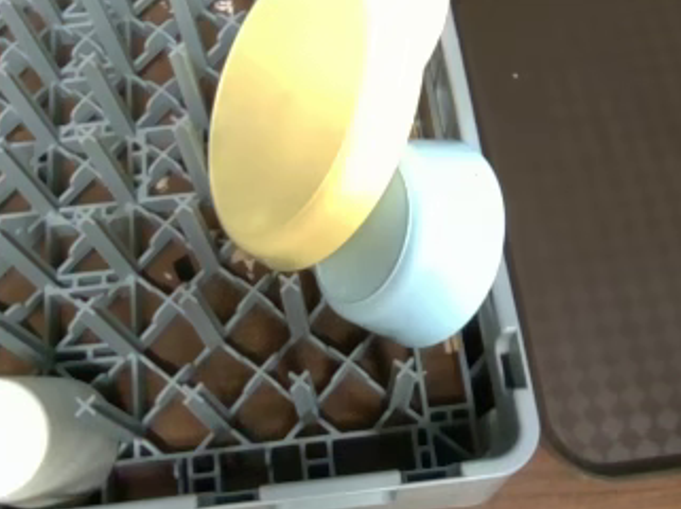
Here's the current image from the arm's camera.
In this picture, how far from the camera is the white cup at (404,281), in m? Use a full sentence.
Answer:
The white cup at (404,281) has a depth from the camera of 0.339 m.
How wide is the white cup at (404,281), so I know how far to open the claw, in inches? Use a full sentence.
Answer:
The white cup at (404,281) is approximately 2.7 in in width.
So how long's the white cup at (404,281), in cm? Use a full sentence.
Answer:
The object referred to as the white cup at (404,281) is roughly 10.3 cm long.
